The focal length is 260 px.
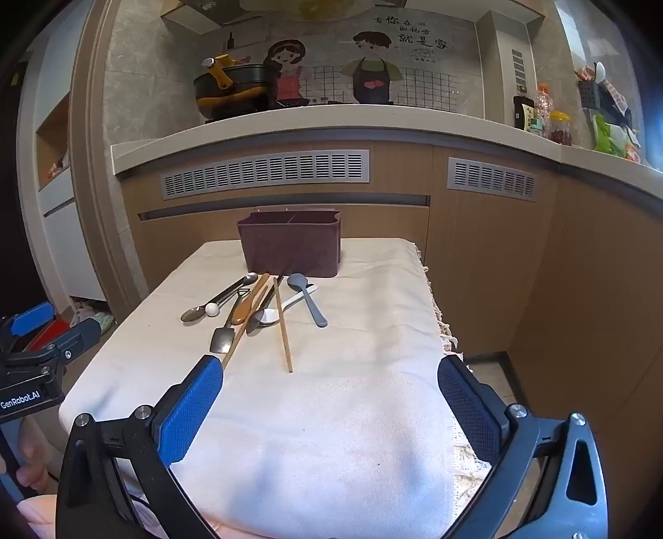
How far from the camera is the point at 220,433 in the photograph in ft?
0.669

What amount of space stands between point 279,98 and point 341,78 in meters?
0.297

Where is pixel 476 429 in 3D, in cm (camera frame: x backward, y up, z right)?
(-6.8, -5.2, 5.2)

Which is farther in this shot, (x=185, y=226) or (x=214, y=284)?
(x=185, y=226)

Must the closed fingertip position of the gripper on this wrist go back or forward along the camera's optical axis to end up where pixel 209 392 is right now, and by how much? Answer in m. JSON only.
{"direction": "back", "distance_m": 0.036}

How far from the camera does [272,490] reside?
0.157 m

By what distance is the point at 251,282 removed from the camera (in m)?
0.460

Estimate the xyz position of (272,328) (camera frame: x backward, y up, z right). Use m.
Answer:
(-0.347, -0.067, -0.080)

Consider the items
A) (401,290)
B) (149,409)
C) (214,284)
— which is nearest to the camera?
(149,409)

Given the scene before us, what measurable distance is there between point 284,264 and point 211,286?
0.485ft

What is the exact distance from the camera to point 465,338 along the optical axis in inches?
30.23

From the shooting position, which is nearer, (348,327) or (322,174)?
(348,327)

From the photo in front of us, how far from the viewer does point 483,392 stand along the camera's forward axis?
0.242 ft

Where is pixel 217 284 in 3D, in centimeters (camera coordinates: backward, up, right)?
(-46.2, -0.6, -21.9)

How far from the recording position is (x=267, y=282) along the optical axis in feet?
1.510

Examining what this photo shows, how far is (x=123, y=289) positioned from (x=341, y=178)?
786 mm

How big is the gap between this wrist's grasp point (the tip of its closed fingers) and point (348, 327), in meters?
0.219

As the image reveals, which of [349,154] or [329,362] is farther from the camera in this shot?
[349,154]

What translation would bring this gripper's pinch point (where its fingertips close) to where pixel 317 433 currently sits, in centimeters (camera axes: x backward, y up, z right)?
(-8.0, -10.7, -1.3)

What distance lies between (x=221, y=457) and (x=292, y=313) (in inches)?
9.14

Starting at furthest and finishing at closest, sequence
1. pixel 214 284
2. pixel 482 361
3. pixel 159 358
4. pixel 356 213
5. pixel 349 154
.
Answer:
pixel 482 361 → pixel 356 213 → pixel 349 154 → pixel 214 284 → pixel 159 358

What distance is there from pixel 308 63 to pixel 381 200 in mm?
843

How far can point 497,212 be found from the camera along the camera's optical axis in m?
0.557

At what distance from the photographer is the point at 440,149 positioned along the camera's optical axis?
1.652 ft

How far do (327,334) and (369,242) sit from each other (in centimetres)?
32.4

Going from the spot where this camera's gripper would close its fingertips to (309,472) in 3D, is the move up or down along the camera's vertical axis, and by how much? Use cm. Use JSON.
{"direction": "down", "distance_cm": 12.8}

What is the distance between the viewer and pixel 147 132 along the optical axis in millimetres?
661
